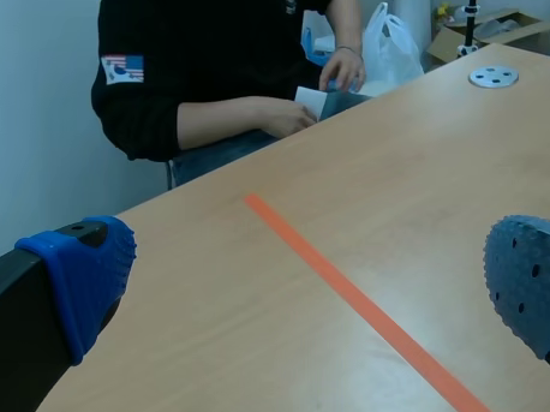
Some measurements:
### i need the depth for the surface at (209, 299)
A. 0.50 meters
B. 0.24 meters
A. 0.50 meters

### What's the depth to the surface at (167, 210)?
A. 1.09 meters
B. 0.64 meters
B. 0.64 meters

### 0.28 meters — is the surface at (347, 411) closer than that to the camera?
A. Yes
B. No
B. No

